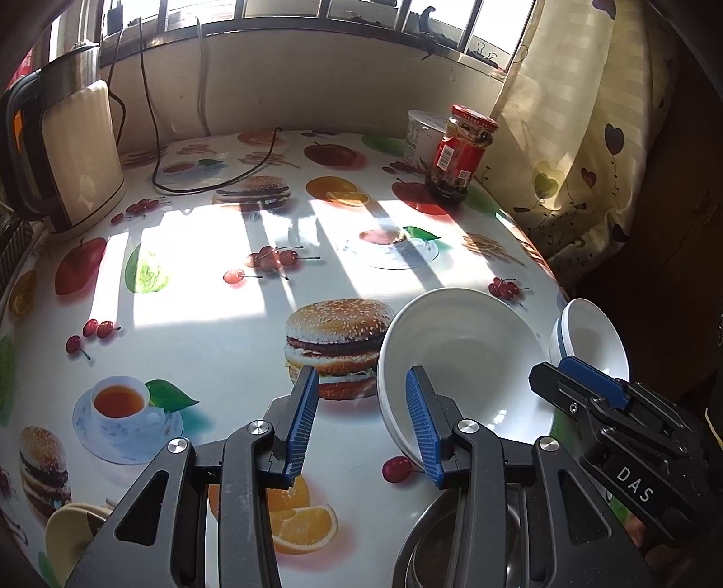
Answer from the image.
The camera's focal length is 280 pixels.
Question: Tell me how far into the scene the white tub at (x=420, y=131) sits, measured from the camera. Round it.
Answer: From where the picture was taken, the white tub at (x=420, y=131) is about 14 in away.

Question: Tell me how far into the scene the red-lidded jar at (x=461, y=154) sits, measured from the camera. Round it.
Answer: From where the picture was taken, the red-lidded jar at (x=461, y=154) is about 12 in away.

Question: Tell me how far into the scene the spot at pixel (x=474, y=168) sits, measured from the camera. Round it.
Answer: From where the picture was taken, the spot at pixel (x=474, y=168) is about 12 in away.

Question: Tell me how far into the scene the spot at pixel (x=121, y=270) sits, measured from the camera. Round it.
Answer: From where the picture was taken, the spot at pixel (x=121, y=270) is about 8 in away.

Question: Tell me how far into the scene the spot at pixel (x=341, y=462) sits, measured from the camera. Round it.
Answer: From where the picture was taken, the spot at pixel (x=341, y=462) is about 6 in away.

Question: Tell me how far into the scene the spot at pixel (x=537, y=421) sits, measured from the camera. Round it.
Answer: From where the picture was taken, the spot at pixel (x=537, y=421) is about 5 in away.

